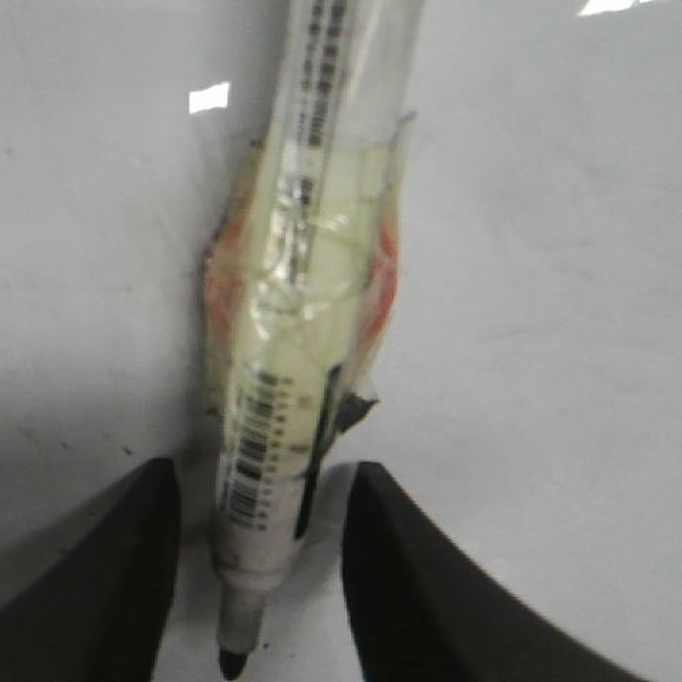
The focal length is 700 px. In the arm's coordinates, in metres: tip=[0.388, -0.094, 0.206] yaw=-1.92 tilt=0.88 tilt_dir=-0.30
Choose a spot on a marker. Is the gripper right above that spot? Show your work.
Marker: pixel (301, 256)
Going straight down, the gripper lands at: (261, 511)
Offset right in the image ~ 0.006 m
Offset up in the image ~ 0.018 m
Image right, in the arm's axes = (cos(yaw), sin(yaw)) = (cos(-1.92), sin(-1.92)) = (-0.342, -0.940)
Image up, in the arm's axes = (-sin(yaw), cos(yaw)) = (0.940, -0.342)
Move = offset right * image right + offset up * image up = 0.006 * (-0.342, -0.940) + 0.018 * (0.940, -0.342) = (0.015, -0.012) m
Goal = tip + move = (0.388, -0.094) + (0.015, -0.012) = (0.403, -0.106) m
Length of the move = sqrt(0.015**2 + (-0.012)**2) = 0.019 m
Lined up (within 0.02 m)? 0.019 < 0.02, so yes
